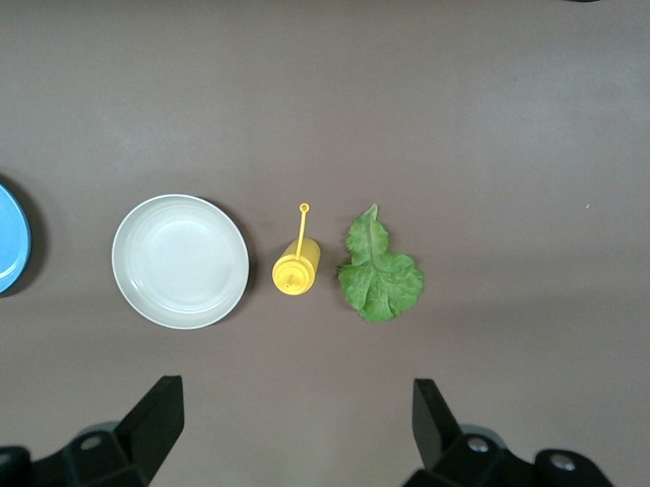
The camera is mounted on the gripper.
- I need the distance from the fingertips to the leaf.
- approx. 42.0 cm
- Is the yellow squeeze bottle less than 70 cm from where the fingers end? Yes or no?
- yes
